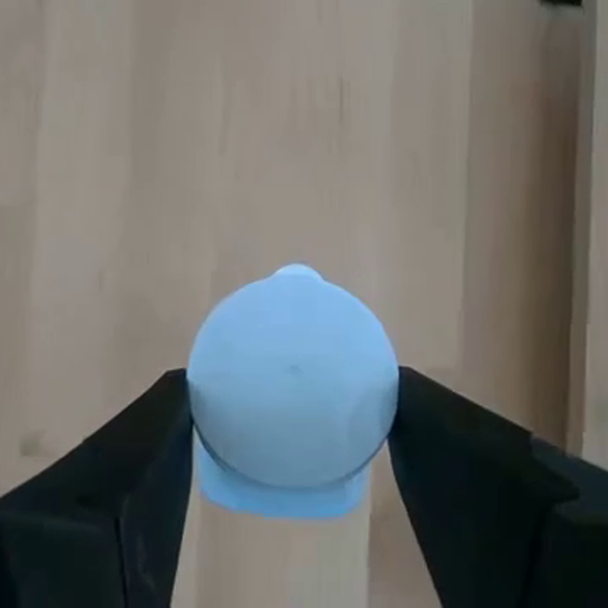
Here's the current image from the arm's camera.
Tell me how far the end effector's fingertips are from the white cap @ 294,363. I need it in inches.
0.4
